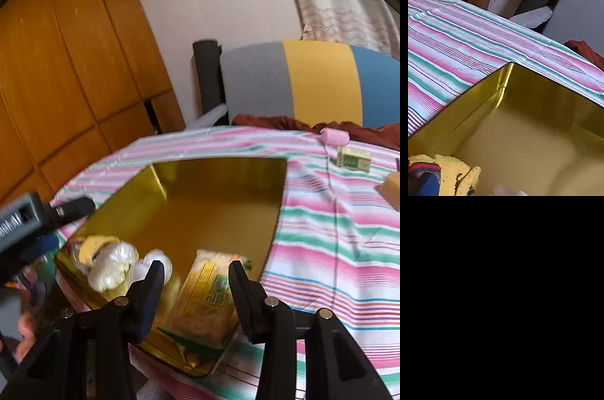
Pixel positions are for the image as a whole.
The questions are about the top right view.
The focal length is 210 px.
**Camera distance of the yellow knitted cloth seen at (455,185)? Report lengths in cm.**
16.0

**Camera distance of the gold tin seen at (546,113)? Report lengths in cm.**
33.8

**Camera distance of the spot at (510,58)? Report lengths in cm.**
44.3

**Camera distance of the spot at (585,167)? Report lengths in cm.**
26.9

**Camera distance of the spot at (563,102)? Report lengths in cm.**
32.6

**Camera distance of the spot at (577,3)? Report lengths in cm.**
93.7

